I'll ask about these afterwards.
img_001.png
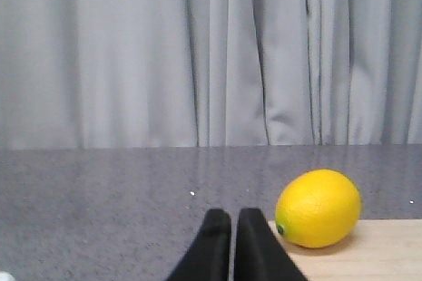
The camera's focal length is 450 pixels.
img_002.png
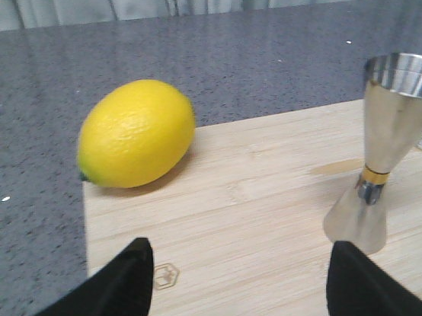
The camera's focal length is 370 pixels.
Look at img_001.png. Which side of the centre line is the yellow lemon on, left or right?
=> Right
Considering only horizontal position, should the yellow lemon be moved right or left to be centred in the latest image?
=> Right
